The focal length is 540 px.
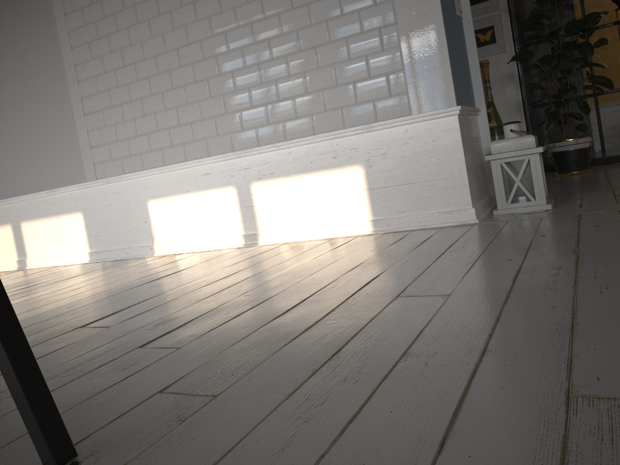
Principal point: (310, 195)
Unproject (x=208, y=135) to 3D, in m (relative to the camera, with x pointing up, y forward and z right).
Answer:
(0.38, 3.39, -0.64)

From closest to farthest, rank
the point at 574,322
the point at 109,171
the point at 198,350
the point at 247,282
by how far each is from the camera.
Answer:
the point at 574,322 < the point at 198,350 < the point at 247,282 < the point at 109,171

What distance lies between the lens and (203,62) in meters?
3.34

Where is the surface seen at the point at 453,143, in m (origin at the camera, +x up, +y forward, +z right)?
(0.27, 2.73, 0.73)

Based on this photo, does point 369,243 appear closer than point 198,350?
No

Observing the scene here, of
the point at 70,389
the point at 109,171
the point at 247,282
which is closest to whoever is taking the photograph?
the point at 70,389

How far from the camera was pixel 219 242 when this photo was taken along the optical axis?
347 cm

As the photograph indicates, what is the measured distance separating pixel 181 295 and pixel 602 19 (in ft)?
14.8

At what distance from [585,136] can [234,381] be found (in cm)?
400

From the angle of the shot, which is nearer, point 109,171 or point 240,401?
point 240,401

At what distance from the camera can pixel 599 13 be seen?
4270 millimetres

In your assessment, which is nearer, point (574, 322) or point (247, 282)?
point (574, 322)

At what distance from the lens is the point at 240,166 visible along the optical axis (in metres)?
3.34

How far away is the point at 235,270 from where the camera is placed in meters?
2.51

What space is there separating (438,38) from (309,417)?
221 centimetres

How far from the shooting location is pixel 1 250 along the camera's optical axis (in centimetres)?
456

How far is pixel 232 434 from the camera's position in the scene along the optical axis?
890 mm

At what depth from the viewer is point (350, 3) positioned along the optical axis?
9.37 ft

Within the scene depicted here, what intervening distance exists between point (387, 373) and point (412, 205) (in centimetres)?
190

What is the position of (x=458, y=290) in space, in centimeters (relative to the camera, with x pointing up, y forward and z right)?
(-27, 152, 42)

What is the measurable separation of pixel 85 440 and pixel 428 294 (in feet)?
3.13

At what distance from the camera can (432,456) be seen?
2.39 feet

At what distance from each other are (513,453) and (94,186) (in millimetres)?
3741
